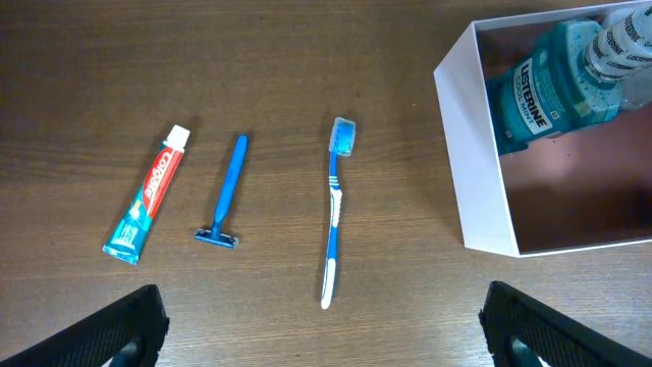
Starting from the centre of the picture, which direction leads away from the toothpaste tube, left or right?
Right
If the mouthwash bottle located at 555,97 were turned to face the toothpaste tube, would it be facing to the left or right in the photo?
Left
